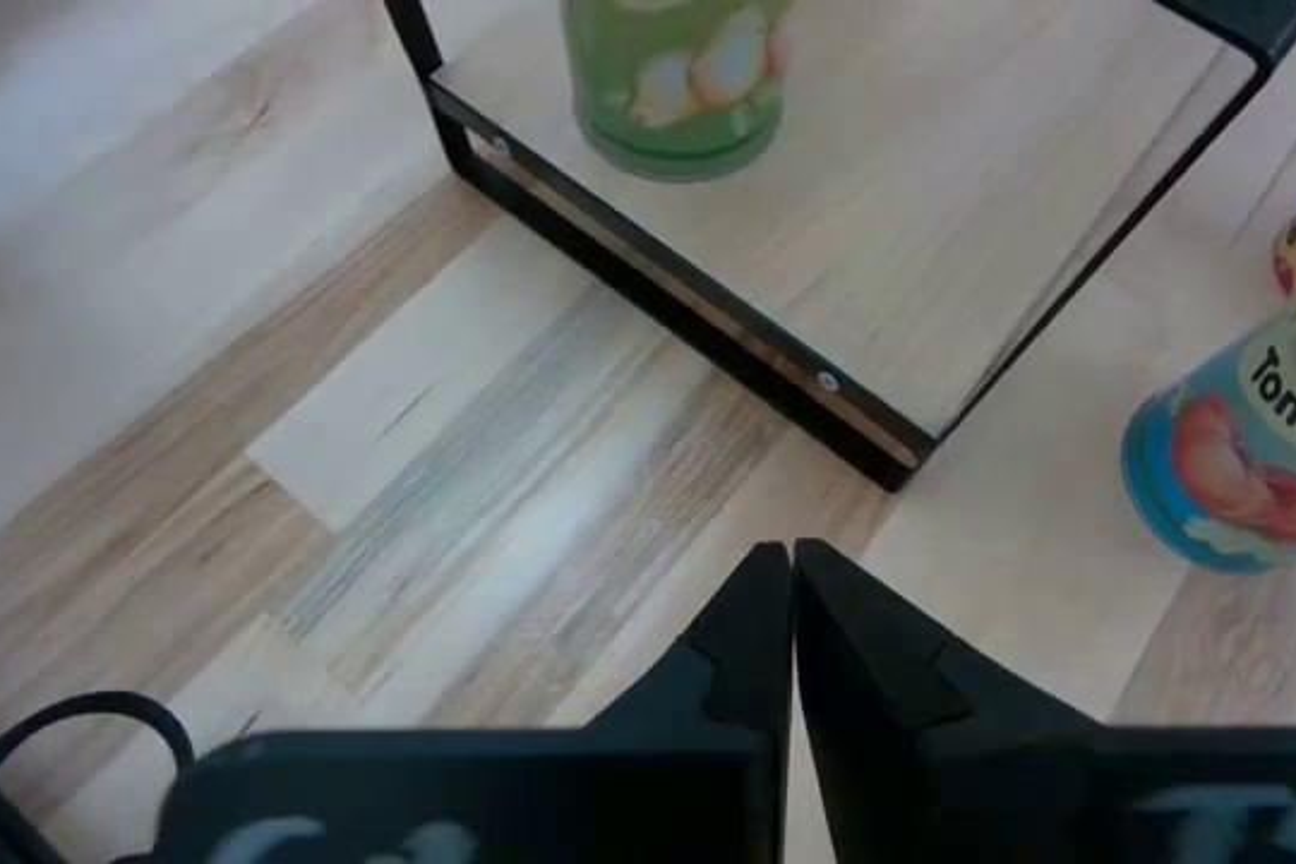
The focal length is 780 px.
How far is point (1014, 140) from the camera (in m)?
0.258
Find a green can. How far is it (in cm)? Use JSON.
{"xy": [680, 61], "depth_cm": 20.4}
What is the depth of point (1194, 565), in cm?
25.4
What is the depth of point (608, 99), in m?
0.223
